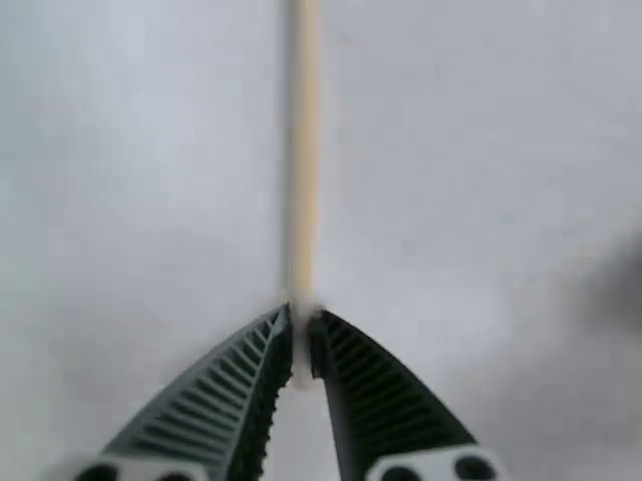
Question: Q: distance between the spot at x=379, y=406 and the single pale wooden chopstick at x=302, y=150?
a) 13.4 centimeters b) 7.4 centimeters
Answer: b) 7.4 centimeters

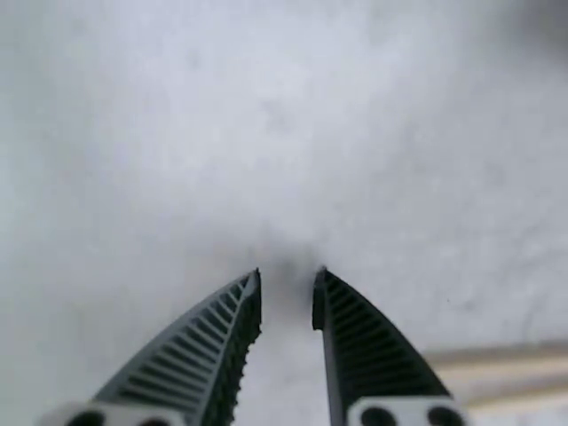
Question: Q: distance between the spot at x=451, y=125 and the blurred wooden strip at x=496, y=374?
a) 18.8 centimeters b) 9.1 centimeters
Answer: b) 9.1 centimeters

